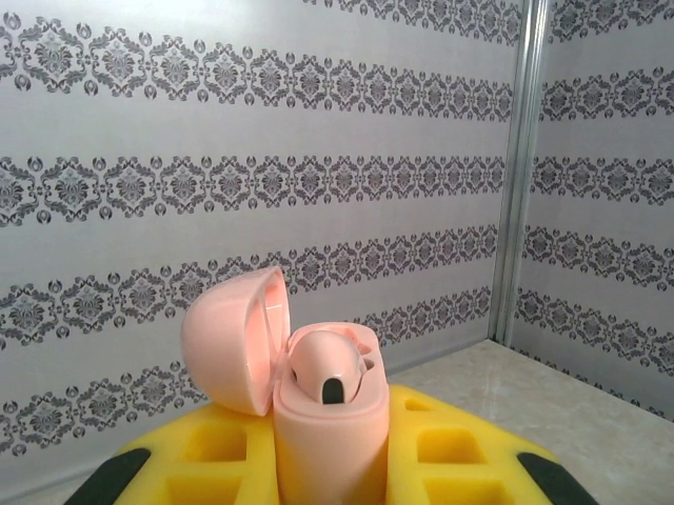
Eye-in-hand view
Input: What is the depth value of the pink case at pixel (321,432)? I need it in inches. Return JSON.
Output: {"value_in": 2.5}
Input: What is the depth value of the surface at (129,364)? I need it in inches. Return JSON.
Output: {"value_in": 20.5}
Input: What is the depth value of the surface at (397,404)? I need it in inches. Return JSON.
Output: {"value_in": 3.0}
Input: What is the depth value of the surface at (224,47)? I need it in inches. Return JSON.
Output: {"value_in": 19.8}
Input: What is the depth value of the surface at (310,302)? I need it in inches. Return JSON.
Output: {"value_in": 25.5}
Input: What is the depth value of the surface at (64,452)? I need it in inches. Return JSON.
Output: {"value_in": 19.7}
